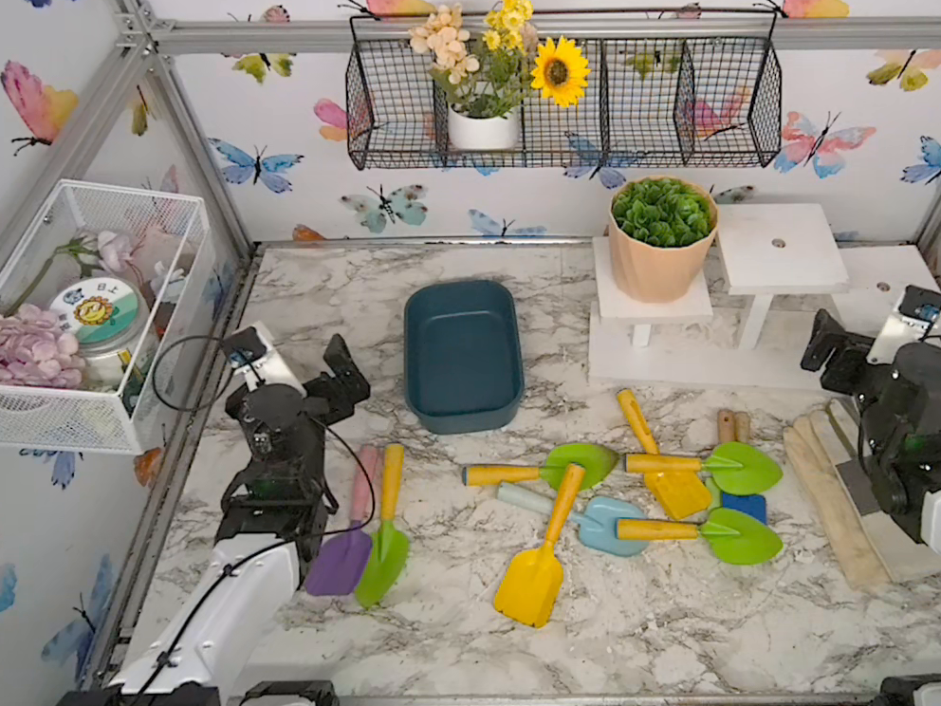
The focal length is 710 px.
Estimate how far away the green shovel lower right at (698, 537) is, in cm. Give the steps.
Edges: (618, 537), (778, 537)
Physical size ≈ 20.7 cm
Size in the image = 778 - 618 = 160 px
Distance from the camera = focal length * physical size / size in the image = 710 * 20.7 / 160 = 91.9 cm
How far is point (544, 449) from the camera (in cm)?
98.9
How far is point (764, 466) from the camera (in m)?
0.972
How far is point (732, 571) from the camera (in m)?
0.886
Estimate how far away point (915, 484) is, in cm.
63.2
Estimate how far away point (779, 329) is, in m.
1.103
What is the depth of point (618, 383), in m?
1.063
